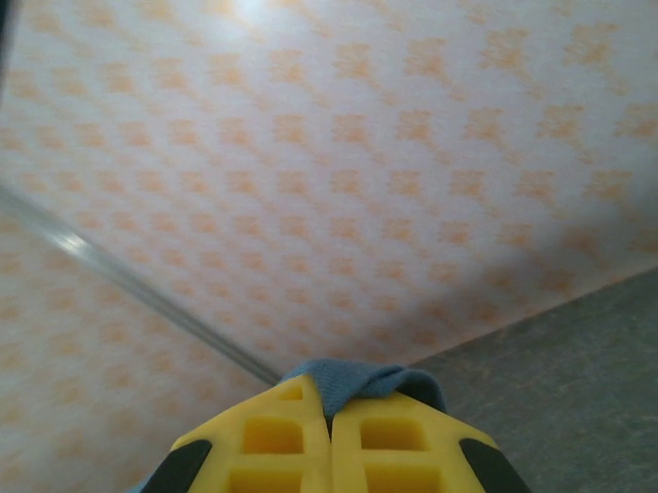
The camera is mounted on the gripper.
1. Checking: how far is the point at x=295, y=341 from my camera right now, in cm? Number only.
95.8
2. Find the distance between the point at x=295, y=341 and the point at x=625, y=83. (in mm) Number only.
779
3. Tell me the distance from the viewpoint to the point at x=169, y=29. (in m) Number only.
0.555
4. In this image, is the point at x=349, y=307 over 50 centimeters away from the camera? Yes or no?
Yes
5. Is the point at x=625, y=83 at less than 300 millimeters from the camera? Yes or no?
No
